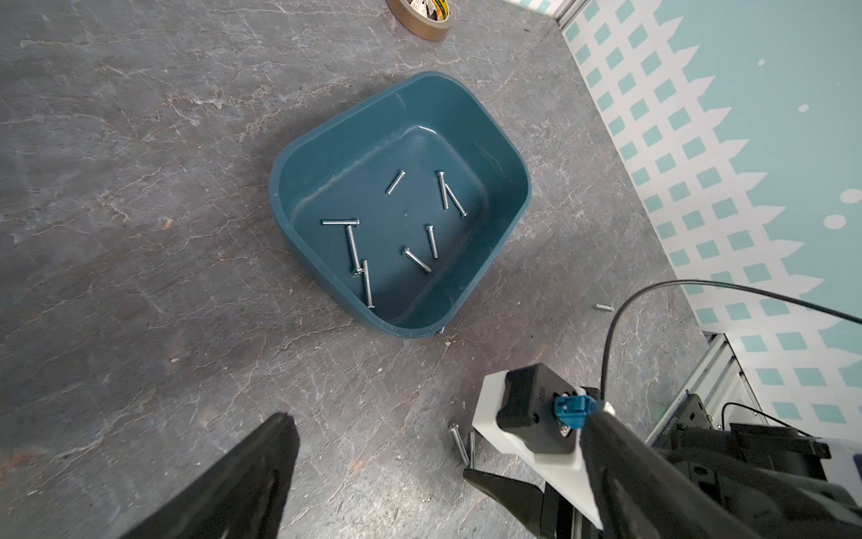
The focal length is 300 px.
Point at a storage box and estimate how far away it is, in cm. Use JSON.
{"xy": [466, 117], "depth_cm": 33.6}
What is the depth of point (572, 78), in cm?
60.3
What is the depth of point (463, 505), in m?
0.256
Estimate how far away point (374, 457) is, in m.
0.234
